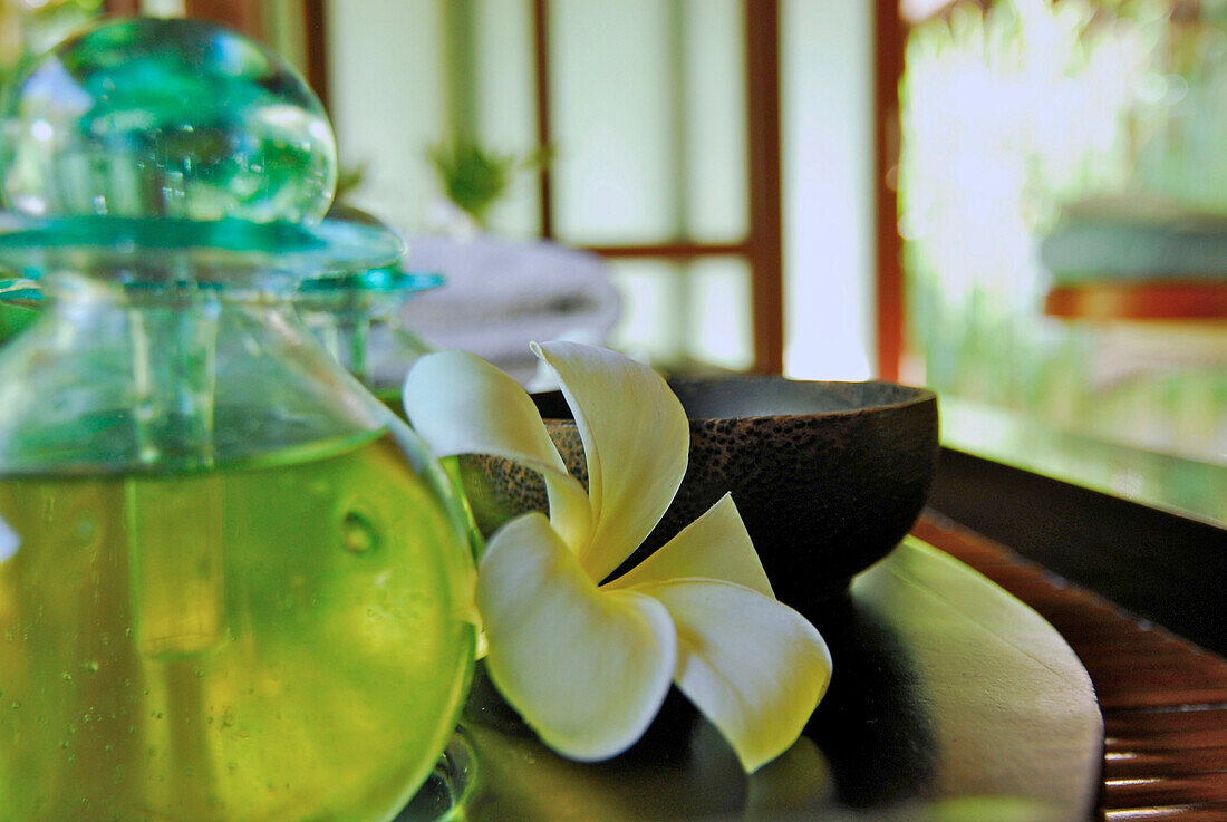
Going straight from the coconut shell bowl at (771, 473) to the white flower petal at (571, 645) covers 0.087 metres.
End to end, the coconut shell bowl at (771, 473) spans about 0.101 metres.
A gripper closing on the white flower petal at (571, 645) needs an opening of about 0.027 metres.
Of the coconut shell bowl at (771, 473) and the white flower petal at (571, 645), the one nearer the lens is the white flower petal.
